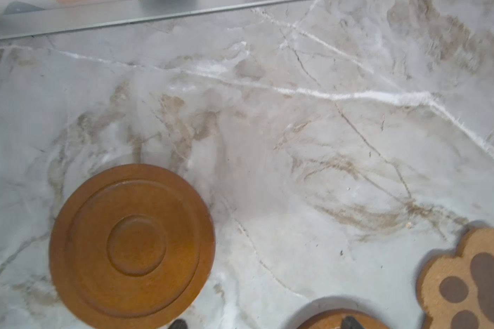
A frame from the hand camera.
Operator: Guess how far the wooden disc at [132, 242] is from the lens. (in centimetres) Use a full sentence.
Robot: The wooden disc at [132, 242] appears at a camera distance of 16.6 centimeters.
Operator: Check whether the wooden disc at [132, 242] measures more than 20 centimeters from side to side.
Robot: No.
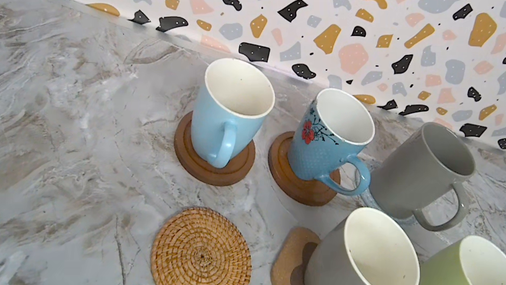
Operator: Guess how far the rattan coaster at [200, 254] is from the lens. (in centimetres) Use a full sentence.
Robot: The rattan coaster at [200, 254] appears at a camera distance of 36.6 centimeters.
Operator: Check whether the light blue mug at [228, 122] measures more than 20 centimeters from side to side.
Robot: No.
